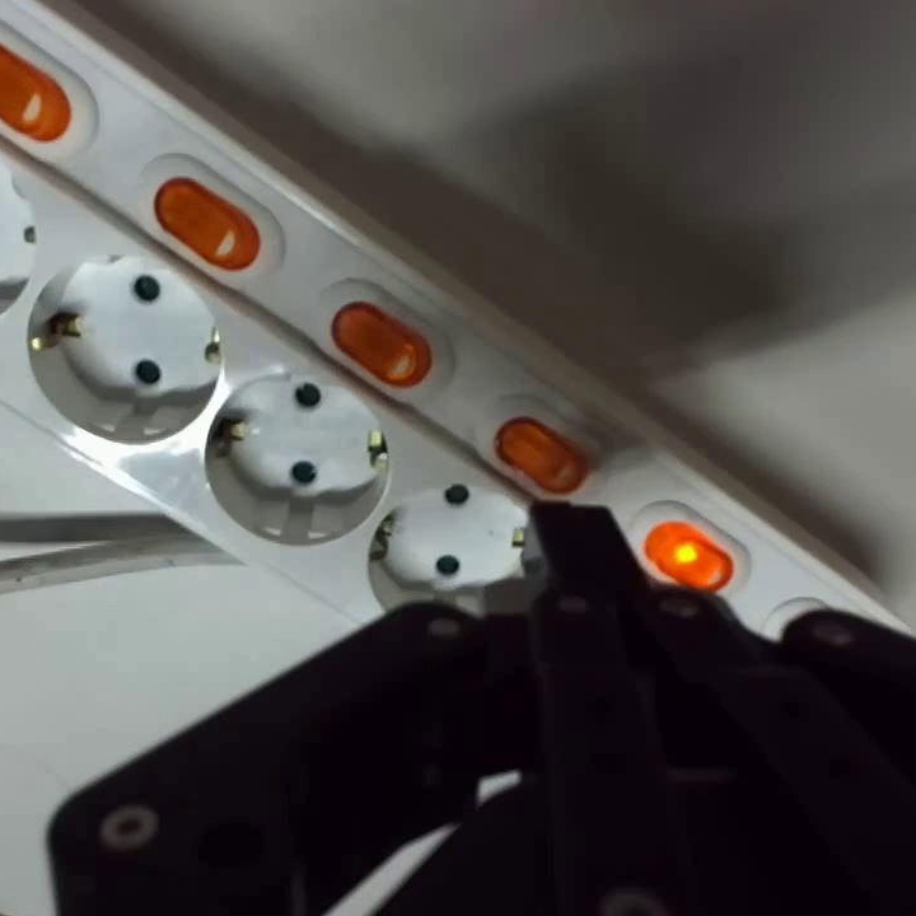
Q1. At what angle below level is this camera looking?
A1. About 68 degrees

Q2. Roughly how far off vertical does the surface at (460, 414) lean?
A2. About 89 degrees

